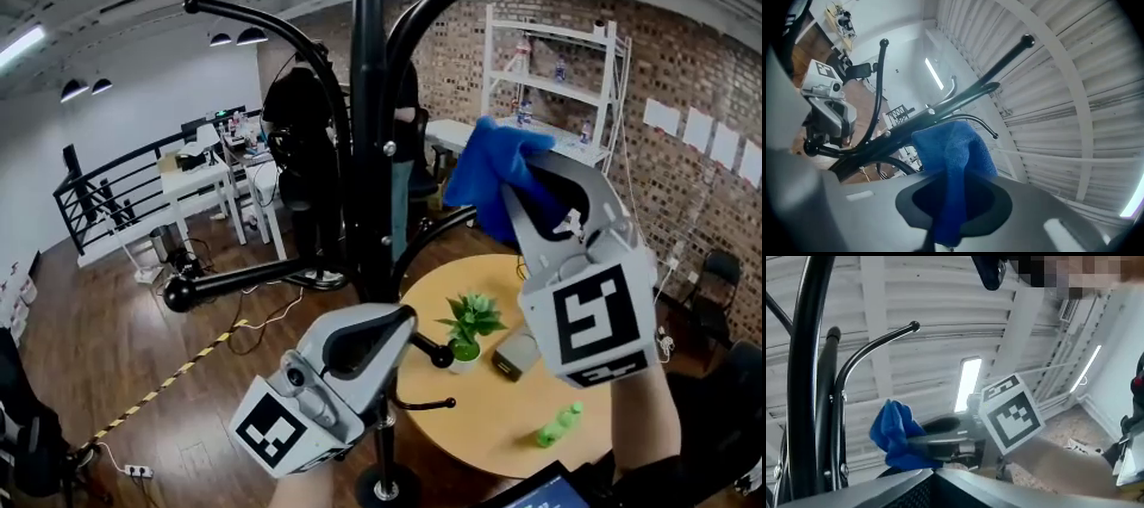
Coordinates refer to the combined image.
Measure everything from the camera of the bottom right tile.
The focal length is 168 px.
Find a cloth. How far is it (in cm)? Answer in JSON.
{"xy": [895, 432], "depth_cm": 21.5}
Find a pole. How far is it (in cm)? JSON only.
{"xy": [806, 394], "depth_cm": 7.2}
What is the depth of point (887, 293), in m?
1.381
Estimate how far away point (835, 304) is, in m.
1.267
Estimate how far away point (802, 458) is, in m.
0.070
